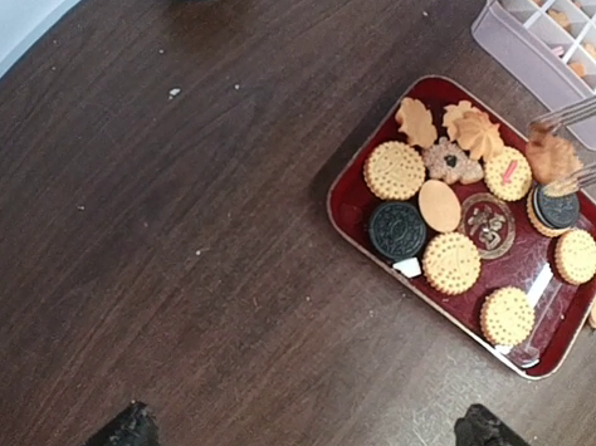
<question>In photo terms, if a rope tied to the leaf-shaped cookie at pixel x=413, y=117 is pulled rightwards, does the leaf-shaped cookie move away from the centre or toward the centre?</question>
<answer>away from the centre</answer>
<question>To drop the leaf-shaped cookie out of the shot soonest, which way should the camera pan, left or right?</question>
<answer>left</answer>
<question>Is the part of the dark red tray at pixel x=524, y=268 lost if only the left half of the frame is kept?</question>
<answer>yes</answer>
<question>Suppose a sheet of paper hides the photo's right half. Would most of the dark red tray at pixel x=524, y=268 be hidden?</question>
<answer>yes</answer>
